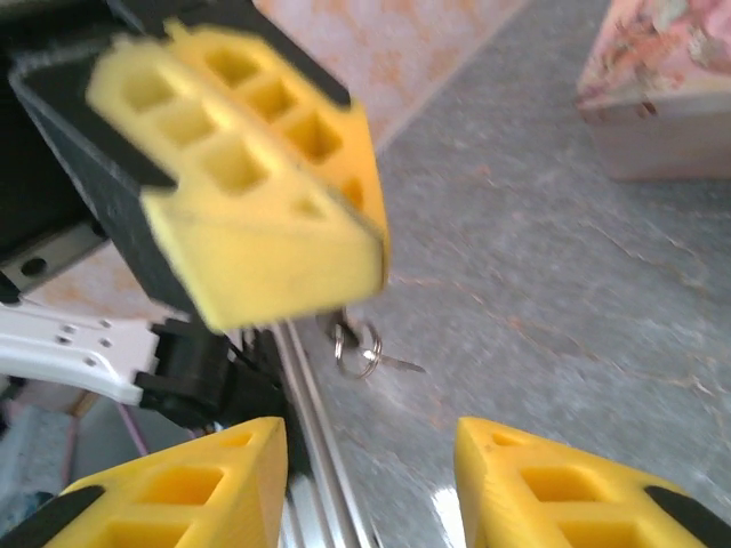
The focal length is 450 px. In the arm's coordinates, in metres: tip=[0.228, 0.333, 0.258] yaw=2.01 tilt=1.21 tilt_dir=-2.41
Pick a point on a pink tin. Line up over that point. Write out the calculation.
Pink tin: pixel (653, 102)
Spot straight below the gripper: (630, 546)
Gap right in the picture ≈ 0.107 m
Gap up in the picture ≈ 0.223 m
Picture right, in the arm's axes = (cos(yaw), sin(yaw)) = (cos(2.01), sin(2.01)) = (-0.425, 0.905)
Picture up, in the arm's axes = (-sin(yaw), cos(yaw)) = (-0.905, -0.425)
Move = gap right × picture right + gap up × picture up = 0.107 × (-0.425, 0.905) + 0.223 × (-0.905, -0.425) = (-0.247, 0.002) m
Goal = tip + move = (0.228, 0.333) + (-0.247, 0.002) = (-0.019, 0.335) m
Length of the move = √((-0.247)² + 0.002²) = 0.247 m
Lined up already (within 0.02 m)? 0.247 ≥ 0.02, so no
